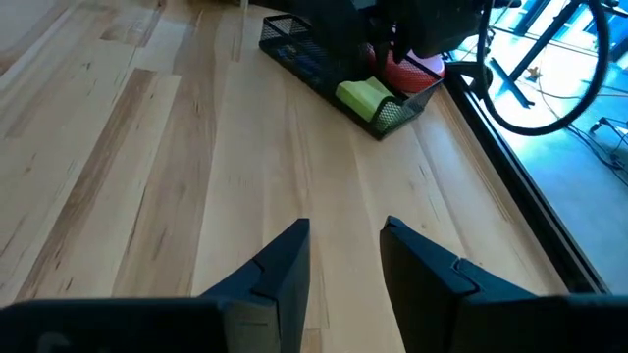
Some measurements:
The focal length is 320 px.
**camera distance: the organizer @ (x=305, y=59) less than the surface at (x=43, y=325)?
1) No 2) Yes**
1

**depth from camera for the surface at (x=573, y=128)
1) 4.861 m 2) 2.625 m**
2

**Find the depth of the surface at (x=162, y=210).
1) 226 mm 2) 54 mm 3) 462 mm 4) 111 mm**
1

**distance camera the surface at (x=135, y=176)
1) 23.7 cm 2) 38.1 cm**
1

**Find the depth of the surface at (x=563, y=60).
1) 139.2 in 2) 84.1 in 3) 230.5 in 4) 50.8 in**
1

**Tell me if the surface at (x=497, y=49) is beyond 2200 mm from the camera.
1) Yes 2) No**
1

